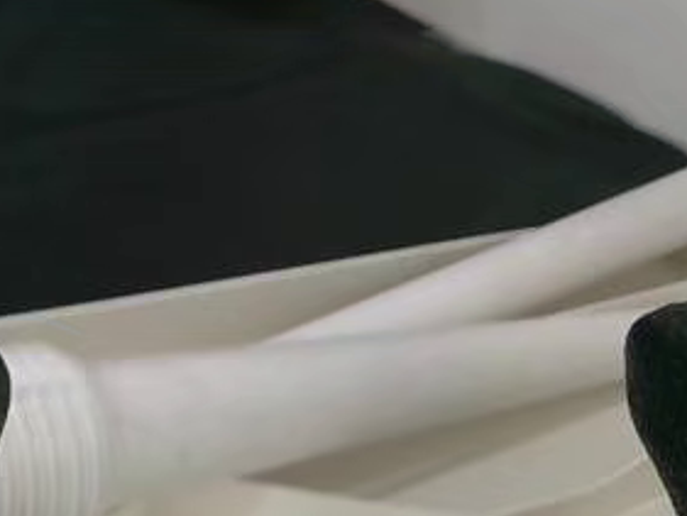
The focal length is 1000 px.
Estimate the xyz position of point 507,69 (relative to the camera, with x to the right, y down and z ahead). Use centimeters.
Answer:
(11.9, -13.6, 73.2)

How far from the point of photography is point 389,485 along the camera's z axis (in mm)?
319

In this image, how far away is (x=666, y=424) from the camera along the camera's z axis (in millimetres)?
97

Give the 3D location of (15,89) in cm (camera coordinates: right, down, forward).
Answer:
(-16.9, -8.6, 49.0)

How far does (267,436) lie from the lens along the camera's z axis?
0.27 meters

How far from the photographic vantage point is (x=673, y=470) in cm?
9.5

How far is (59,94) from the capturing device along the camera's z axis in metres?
0.50

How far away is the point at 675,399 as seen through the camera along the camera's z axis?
0.10m

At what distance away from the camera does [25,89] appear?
1.620ft

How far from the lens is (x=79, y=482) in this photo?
0.726 ft

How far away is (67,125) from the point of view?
0.48 m
